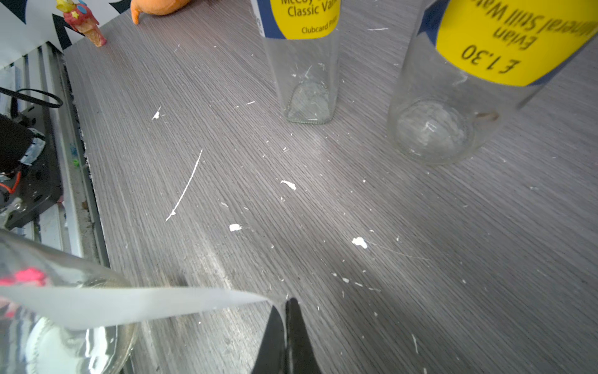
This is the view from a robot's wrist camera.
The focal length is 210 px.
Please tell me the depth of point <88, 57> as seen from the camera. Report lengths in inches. 14.5 inches.
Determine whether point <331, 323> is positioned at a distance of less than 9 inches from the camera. Yes.
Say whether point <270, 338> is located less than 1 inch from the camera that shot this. No.
